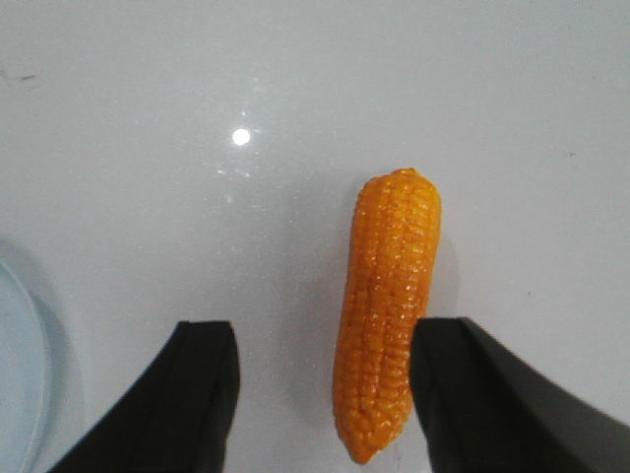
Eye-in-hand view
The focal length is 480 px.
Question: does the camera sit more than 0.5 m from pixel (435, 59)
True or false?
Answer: False.

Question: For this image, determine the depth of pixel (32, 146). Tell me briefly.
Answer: Depth: 0.311 m.

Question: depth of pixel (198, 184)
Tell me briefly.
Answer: Around 0.293 m.

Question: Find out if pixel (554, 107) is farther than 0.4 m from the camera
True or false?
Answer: False.

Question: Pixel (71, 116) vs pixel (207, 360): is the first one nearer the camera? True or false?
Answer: False.

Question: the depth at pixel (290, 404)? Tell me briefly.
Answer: Roughly 0.251 m from the viewpoint.

